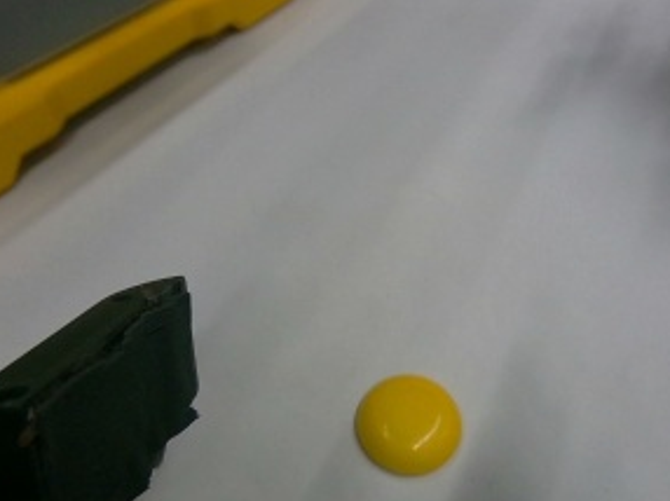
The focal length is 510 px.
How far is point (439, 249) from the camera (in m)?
0.19
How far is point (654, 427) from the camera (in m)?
0.15
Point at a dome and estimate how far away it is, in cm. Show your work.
Position in the image: (408, 424)
Edge pixels: (372, 388), (447, 463)
Apparent span = √((447 - 372)² + (463 - 388)²) = 106 px
True span ≈ 2.9 cm
Depth = focal length · true span / apparent span = 510 · 2.9 / 106 = 14.0 cm
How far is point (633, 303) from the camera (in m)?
0.18
